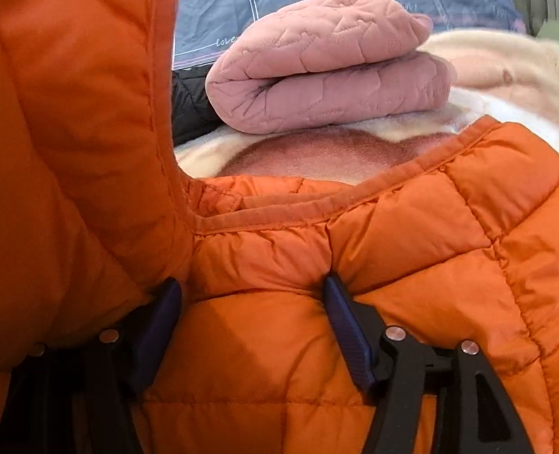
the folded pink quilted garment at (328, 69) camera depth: 7.7 inches
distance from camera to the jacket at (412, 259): 3.9 inches
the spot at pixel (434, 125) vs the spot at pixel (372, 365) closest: the spot at pixel (372, 365)
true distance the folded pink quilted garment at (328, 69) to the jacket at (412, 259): 6.8 inches
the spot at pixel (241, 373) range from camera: 3.0 inches
